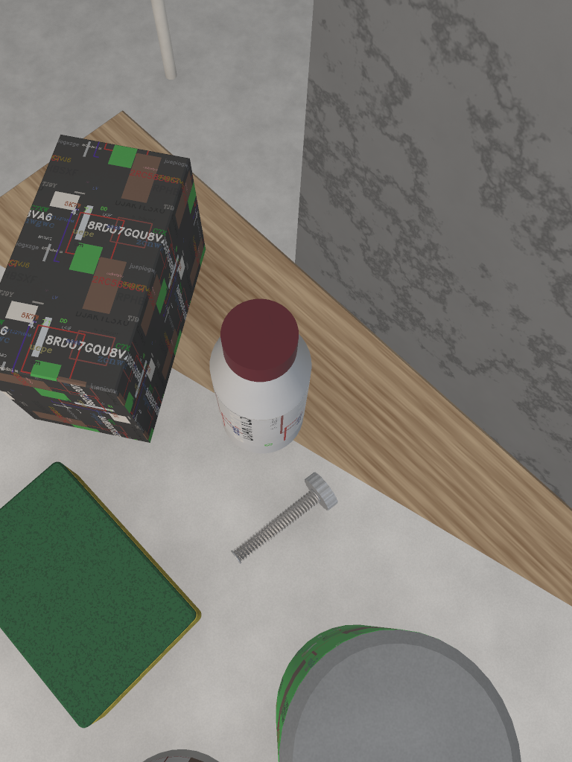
Q: Please verify whether the lens is less than 40 centimetres from the sponge at (83, 595).
A: Yes
Q: what is distance of the bottle at (261, 376) to the camera
A: Roughly 24.6 centimetres
Q: How much distance separates the camera from the point at (389, 125)?
A: Roughly 53.1 centimetres
Q: Report the depth value at the box at (100, 287).
A: Roughly 27.5 centimetres
Q: I'd like the distance from the camera to the point at (83, 545).
A: Roughly 28.7 centimetres
Q: What's the z-distance of the bolt at (290, 514) from the camera?
A: Roughly 31.1 centimetres
Q: Estimate, in the real 3D scene, the distance from the bottle at (261, 376) to the point at (389, 125).
A: Roughly 36.7 centimetres
